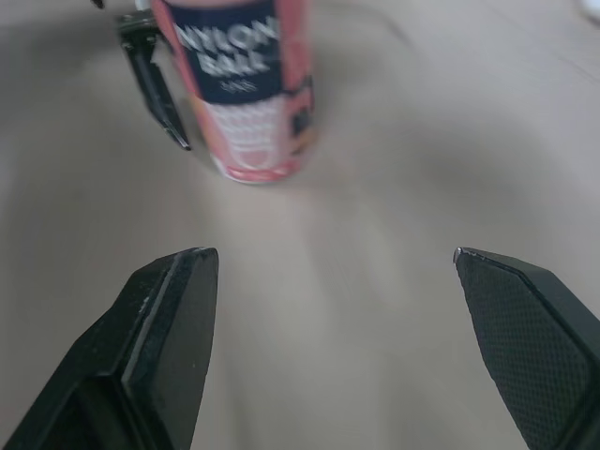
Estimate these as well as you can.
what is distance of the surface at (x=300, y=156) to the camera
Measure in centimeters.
Approximately 18.8 cm.
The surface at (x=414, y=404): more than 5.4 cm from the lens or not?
Yes
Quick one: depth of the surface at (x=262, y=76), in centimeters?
Roughly 14.9 cm.
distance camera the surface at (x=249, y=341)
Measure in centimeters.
About 14.1 cm.
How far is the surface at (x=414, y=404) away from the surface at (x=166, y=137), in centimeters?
approx 17.6 cm
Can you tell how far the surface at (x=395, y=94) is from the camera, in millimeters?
It's about 208 mm away.
